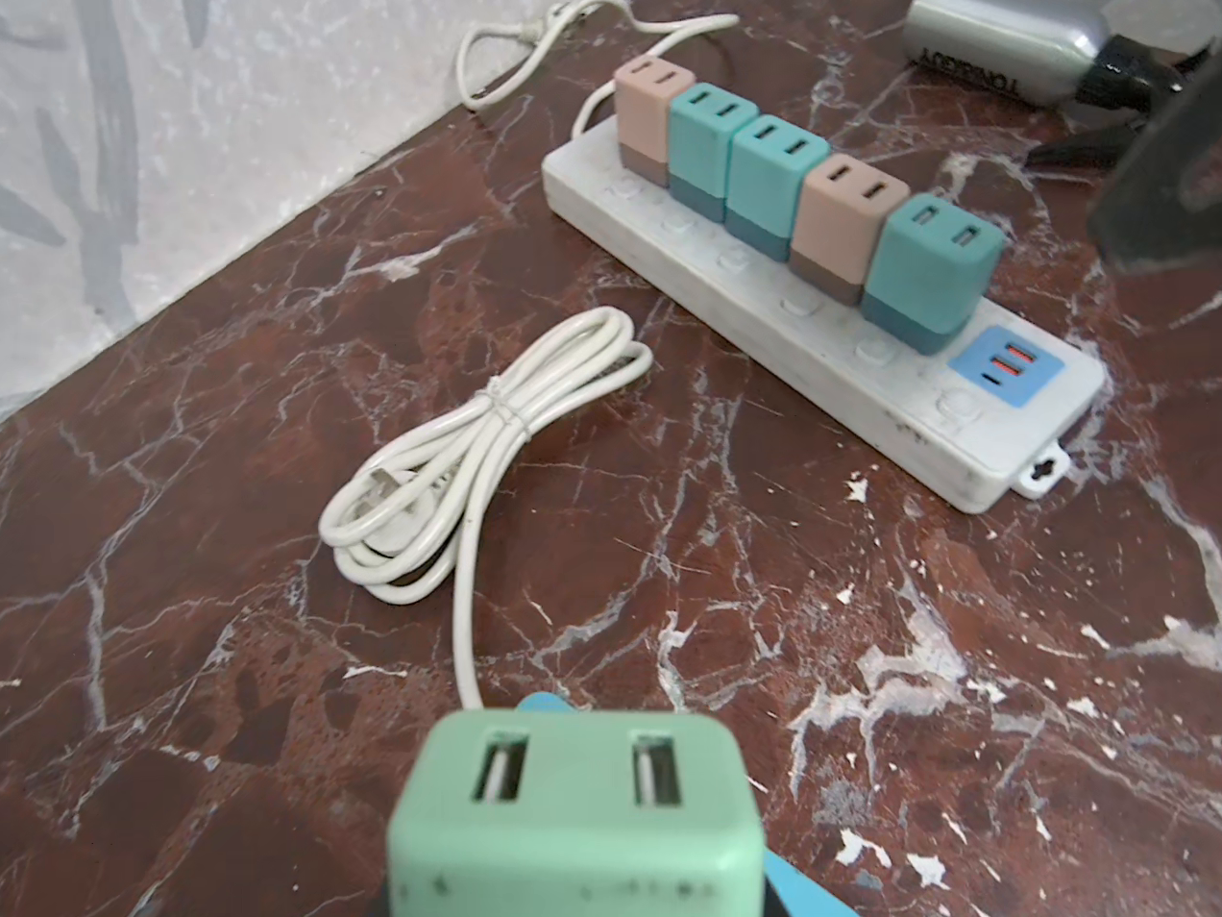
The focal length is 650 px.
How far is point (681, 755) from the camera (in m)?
0.077
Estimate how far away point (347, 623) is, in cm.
28.4
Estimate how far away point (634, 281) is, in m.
0.371
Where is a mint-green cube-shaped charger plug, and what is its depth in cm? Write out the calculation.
Pixel: (578, 842)
Edge pixels: (391, 909), (761, 909)
Size in pixels = 761 - 391 = 370 px
True size ≈ 3.8 cm
Distance from the camera = focal length · true size / size in pixels = 650 · 3.8 / 370 = 6.7 cm
